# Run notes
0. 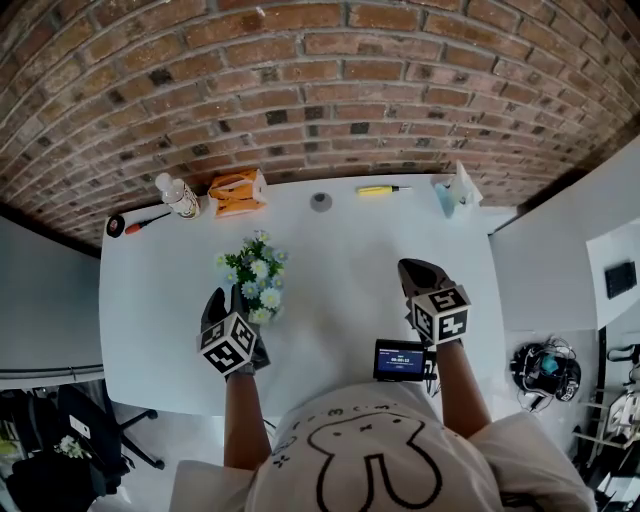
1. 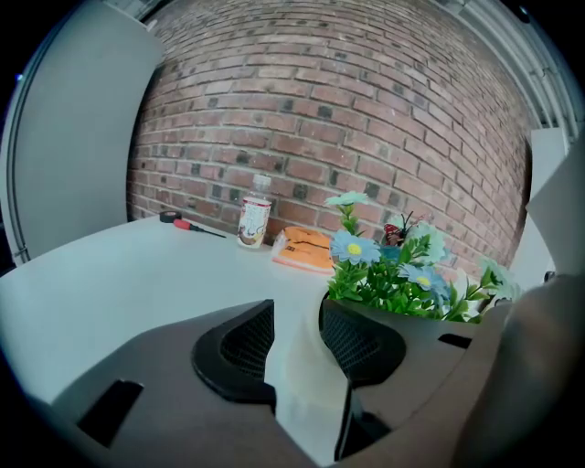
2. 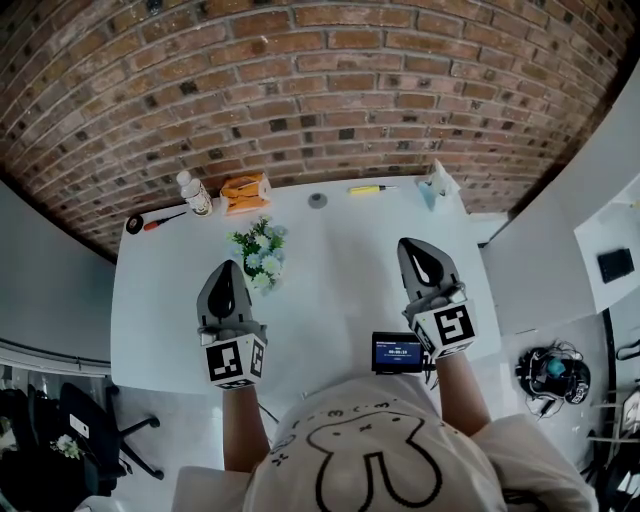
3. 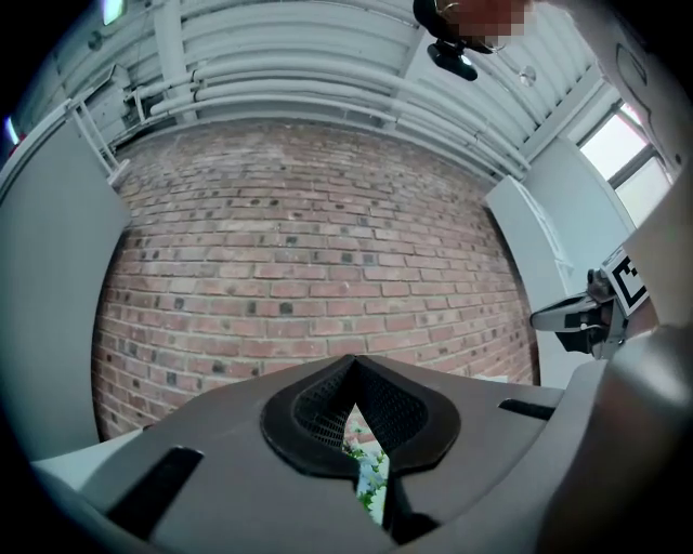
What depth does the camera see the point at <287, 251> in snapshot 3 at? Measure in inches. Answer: 20.6 in
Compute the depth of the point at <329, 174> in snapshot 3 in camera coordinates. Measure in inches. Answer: 28.0 in
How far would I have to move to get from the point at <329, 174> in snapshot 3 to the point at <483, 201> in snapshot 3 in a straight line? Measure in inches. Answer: 49.8 in
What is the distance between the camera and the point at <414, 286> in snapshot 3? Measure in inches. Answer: 23.5 in
